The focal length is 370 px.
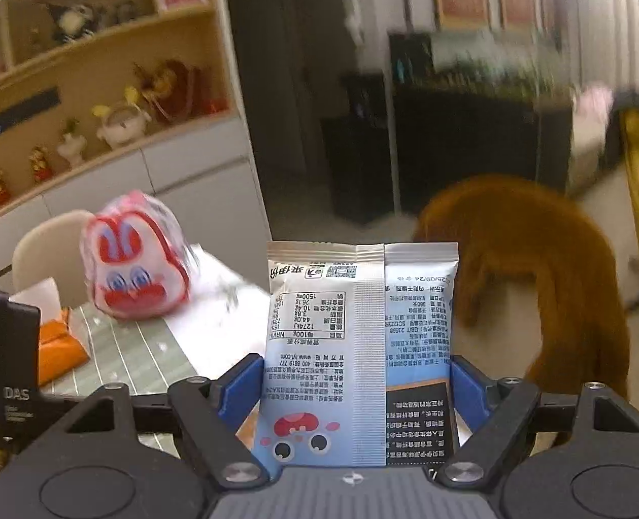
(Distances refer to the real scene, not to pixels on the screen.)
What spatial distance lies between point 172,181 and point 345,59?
159.3 cm

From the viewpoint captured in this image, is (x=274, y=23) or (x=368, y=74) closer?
(x=368, y=74)

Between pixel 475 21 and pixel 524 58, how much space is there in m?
1.163

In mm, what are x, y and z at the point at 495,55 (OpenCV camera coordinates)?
(920, -1115, 1673)

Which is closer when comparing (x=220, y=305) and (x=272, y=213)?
(x=220, y=305)

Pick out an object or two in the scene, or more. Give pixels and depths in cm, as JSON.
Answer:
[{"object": "light-blue snack packet", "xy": [359, 350], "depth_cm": 12.9}, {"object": "rabbit-face bag", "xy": [138, 269], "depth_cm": 60.0}, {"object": "orange pack", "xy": [62, 350], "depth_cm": 53.5}]

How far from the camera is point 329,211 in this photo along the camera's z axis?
2.837m

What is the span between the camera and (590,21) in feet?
9.173

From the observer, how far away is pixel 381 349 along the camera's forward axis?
0.128 metres

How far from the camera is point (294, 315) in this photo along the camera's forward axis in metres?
0.140

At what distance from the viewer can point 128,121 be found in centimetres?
133.7

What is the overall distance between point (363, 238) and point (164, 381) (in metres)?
2.049

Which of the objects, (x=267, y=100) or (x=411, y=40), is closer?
(x=411, y=40)

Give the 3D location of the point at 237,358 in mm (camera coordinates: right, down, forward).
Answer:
(-119, 141, 525)

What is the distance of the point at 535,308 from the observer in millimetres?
536

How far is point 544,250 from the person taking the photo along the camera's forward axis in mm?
530

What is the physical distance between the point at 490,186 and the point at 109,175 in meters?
1.274

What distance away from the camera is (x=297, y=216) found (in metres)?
2.846
